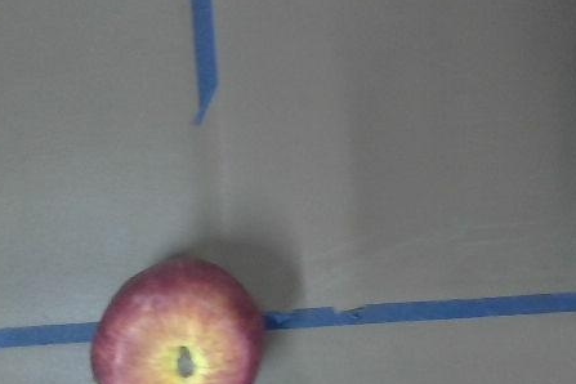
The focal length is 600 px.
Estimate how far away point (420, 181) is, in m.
0.293
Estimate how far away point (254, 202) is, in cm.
29.5
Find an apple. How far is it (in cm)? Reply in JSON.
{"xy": [179, 335], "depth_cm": 24.3}
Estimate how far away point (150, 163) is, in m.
0.293
